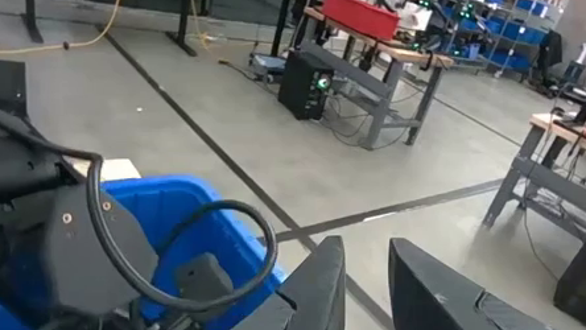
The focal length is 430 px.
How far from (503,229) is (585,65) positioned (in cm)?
376.9

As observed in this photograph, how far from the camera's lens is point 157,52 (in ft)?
14.967

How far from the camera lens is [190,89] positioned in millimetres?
3879

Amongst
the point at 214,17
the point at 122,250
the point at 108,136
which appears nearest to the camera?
the point at 122,250

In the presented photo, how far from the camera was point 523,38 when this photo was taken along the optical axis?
5.825 metres

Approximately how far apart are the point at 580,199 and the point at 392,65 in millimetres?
1670

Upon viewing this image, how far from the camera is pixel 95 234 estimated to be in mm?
258

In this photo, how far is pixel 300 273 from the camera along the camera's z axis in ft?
0.267

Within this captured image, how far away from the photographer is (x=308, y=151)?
3.321 m

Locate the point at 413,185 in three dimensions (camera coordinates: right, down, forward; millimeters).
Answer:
(930, 157, 3236)

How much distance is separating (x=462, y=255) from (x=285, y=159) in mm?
1369

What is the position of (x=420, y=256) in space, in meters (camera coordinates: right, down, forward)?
(0.028, 0.020, 0.091)

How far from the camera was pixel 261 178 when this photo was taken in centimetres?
279.2

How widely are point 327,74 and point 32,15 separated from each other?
108.08 inches

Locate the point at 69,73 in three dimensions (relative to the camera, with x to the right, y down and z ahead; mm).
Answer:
(-1741, -716, 3577)

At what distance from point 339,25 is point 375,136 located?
962 mm

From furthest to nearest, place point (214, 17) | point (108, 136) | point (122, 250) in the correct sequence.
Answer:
point (214, 17), point (108, 136), point (122, 250)

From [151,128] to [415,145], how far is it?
2305 millimetres

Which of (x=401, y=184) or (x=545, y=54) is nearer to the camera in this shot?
(x=401, y=184)

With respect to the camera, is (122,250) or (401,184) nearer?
(122,250)

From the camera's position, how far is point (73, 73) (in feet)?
11.811

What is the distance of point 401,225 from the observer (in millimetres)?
2712

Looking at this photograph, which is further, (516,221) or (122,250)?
(516,221)
